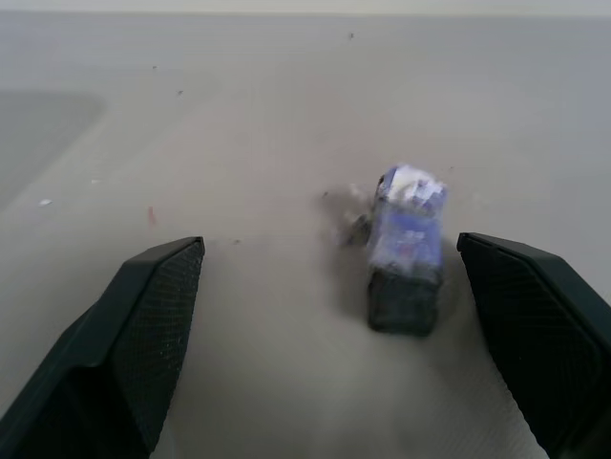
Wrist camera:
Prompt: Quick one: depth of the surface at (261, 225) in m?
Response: 0.129 m

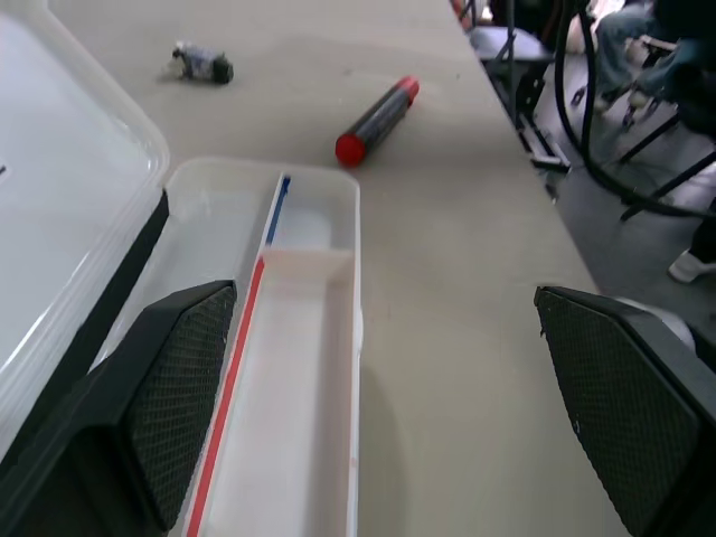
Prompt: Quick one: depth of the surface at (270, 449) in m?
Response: 0.140 m

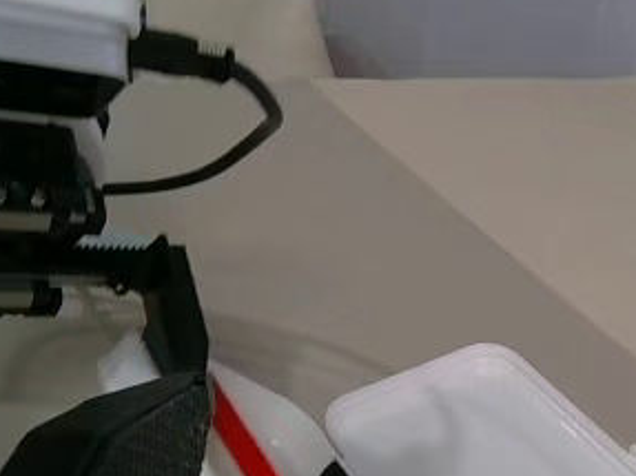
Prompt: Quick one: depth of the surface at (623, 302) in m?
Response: 0.473 m

